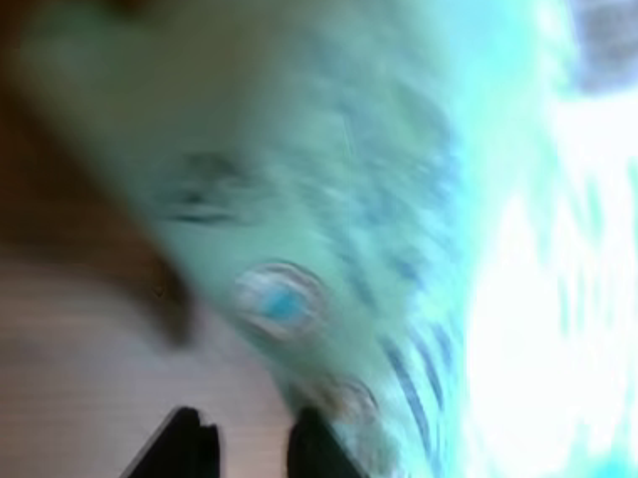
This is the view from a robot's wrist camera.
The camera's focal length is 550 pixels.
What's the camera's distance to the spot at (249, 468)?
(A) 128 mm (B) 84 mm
(A) 128 mm
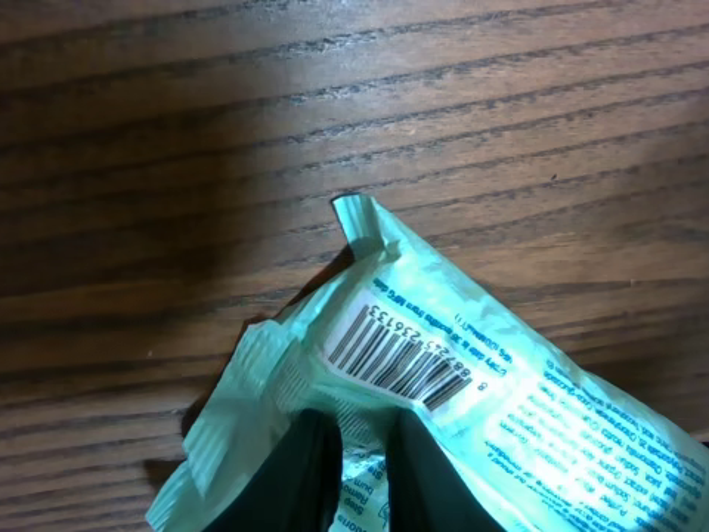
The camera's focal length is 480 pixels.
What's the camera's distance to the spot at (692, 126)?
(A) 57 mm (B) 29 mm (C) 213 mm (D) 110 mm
(D) 110 mm
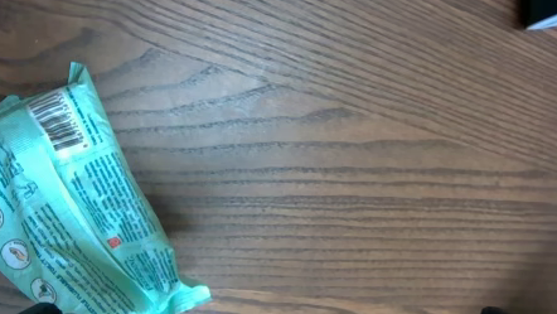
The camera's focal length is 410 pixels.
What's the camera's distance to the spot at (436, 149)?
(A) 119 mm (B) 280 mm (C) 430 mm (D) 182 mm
(B) 280 mm
